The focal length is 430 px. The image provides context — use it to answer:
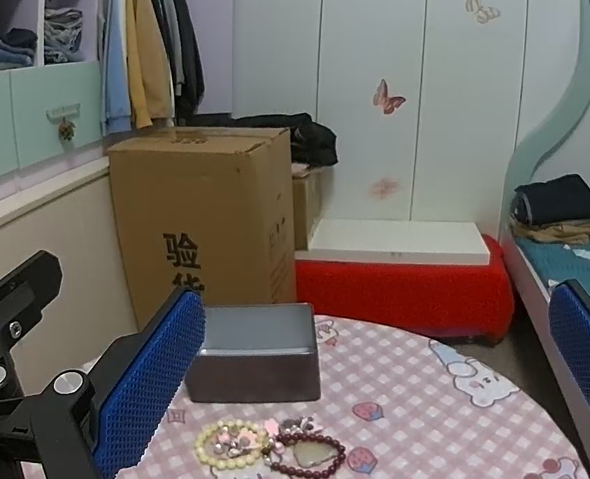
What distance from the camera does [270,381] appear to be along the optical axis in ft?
1.420

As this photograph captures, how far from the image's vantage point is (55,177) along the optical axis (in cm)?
106.1

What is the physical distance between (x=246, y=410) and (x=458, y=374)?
0.240m

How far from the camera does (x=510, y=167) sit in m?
1.554

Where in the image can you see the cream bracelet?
(230, 443)

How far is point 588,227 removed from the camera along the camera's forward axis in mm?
1307

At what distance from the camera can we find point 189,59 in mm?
1472

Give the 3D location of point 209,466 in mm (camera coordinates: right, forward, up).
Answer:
(-88, 366, -216)

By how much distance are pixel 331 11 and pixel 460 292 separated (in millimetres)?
1155

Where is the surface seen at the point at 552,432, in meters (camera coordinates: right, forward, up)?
(0.245, 0.350, -0.208)

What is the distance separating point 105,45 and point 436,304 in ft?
4.539

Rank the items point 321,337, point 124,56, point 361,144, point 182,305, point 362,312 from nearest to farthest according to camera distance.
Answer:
point 182,305, point 321,337, point 124,56, point 362,312, point 361,144

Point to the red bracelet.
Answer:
(310,457)

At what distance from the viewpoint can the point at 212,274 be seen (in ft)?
3.819

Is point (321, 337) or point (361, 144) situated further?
point (361, 144)

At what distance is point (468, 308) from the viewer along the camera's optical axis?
57.09 inches

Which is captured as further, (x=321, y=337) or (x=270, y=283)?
(x=270, y=283)

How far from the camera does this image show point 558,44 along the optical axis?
1316mm

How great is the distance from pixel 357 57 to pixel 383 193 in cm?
55.5

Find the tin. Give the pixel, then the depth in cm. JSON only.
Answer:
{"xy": [256, 362], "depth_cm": 42.2}
